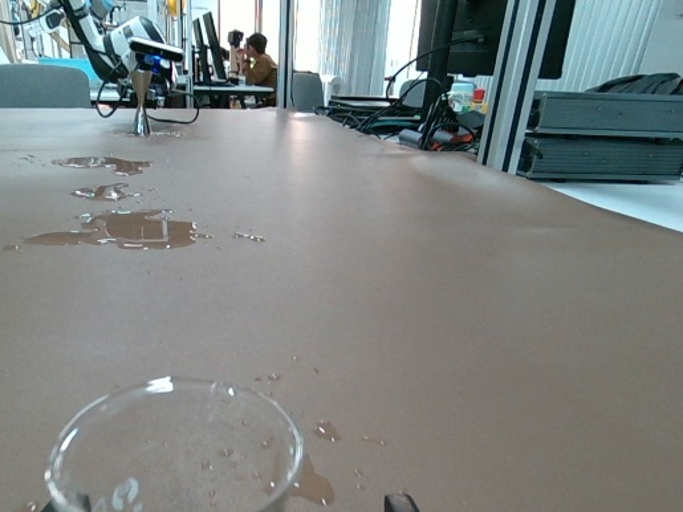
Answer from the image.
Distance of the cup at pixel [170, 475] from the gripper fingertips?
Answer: Estimated at 2.4cm.
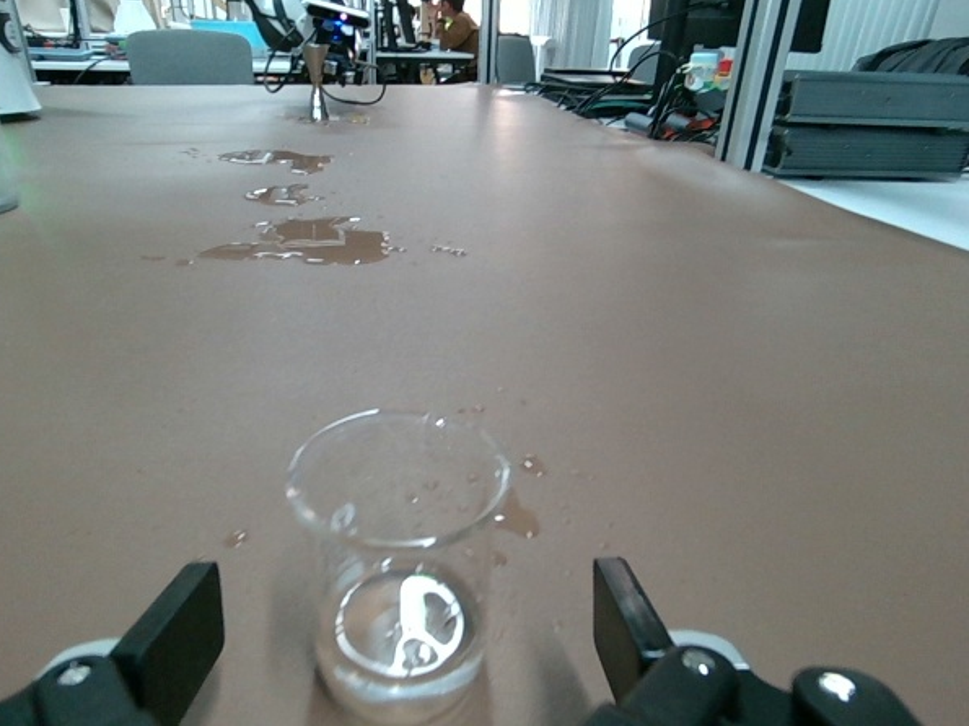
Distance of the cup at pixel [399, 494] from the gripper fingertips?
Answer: Estimated at 6.5cm.
